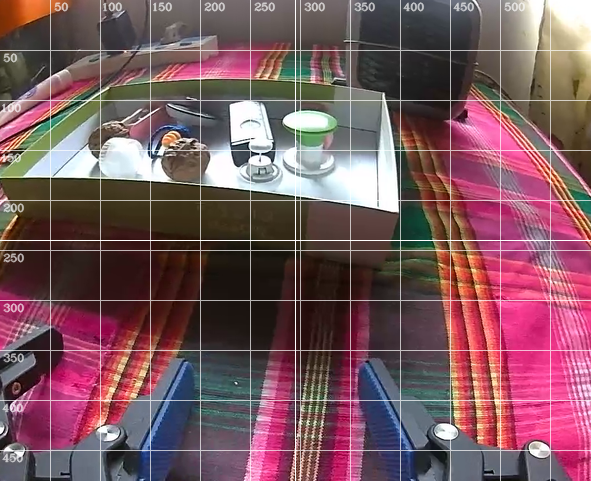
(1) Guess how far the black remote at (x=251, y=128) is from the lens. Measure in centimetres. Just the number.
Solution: 20.6
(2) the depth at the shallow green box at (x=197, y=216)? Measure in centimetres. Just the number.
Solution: 15.2
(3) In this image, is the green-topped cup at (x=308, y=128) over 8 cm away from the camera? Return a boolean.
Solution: true
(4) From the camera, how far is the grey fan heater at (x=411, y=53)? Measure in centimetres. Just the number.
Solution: 24.8
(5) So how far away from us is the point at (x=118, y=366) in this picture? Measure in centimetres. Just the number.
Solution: 11.7
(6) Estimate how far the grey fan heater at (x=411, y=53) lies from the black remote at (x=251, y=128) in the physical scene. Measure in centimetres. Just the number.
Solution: 16.1
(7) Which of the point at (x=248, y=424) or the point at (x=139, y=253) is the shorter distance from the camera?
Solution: point at (x=248, y=424)
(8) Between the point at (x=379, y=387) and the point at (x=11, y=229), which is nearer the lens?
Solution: point at (x=379, y=387)
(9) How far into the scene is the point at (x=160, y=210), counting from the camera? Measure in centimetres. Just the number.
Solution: 15.4
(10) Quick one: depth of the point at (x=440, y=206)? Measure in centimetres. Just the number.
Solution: 19.6
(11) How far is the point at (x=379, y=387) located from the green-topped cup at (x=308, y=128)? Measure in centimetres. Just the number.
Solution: 14.9
